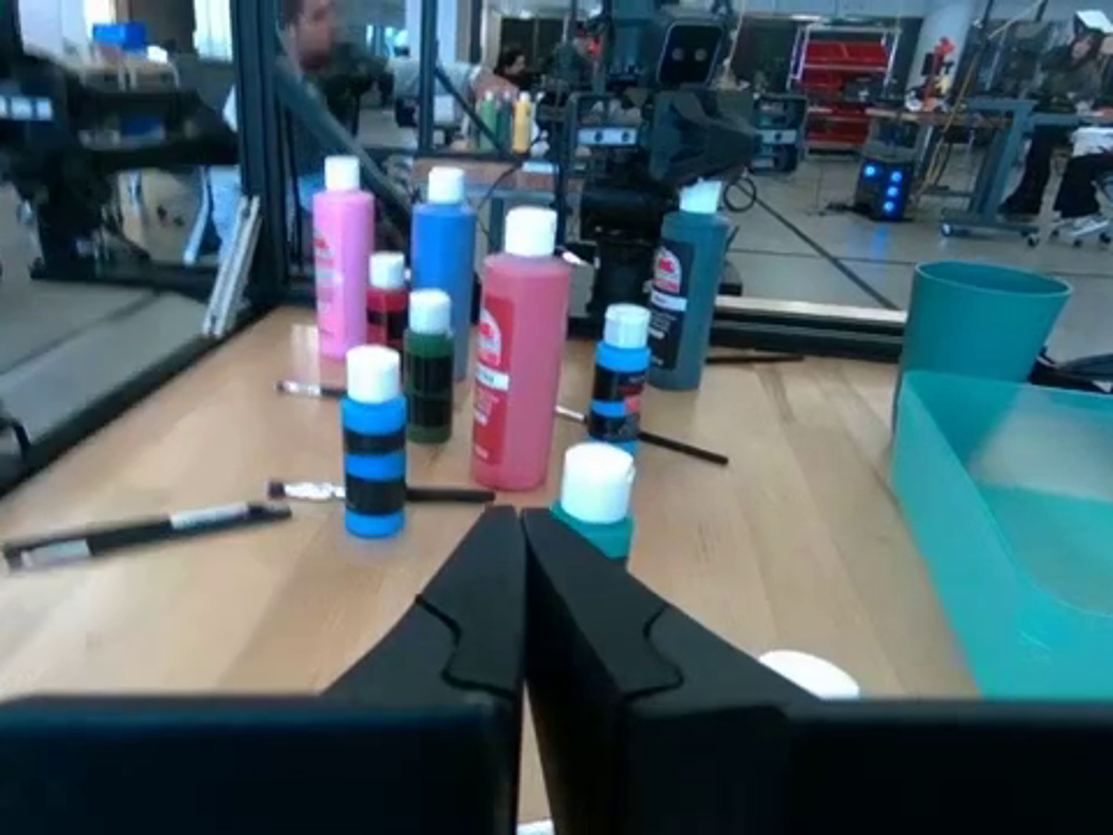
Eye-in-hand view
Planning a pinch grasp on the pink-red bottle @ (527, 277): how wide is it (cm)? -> 4.7 cm.
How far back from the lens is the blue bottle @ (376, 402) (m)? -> 0.382 m.
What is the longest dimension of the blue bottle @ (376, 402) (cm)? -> 10.4 cm.
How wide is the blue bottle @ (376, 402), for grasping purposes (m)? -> 0.031 m.
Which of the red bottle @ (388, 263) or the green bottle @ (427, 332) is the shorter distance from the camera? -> The green bottle.
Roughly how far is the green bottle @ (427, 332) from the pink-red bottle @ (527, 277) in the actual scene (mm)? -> 103 mm.
